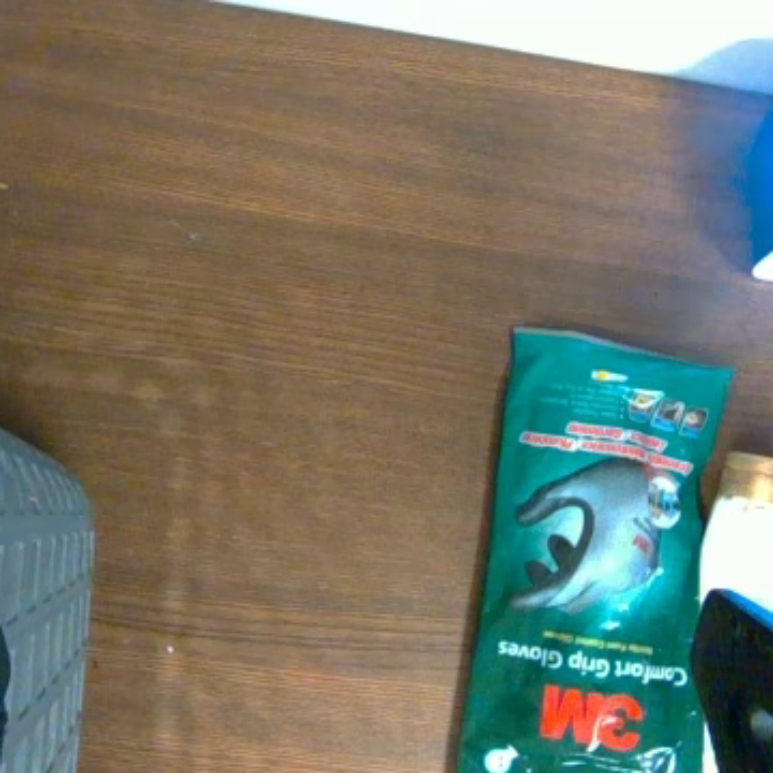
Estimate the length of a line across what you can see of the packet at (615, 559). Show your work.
Physical size ~ 12.5 cm
Endpoints: (490, 550), (696, 566)
Apparent size = sqrt((696 - 490)**2 + (566 - 550)**2) = 207 px
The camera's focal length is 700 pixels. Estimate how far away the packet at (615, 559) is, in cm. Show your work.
Depth = focal length * physical size / apparent size = 700 * 12.5 / 207 = 42.3 cm
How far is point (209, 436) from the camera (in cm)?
43.4
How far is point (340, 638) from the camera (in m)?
0.422
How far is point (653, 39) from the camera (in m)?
0.466
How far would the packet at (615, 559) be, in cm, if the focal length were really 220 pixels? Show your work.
Depth = focal length * physical size / apparent size = 220 * 12.5 / 207 = 13.3 cm
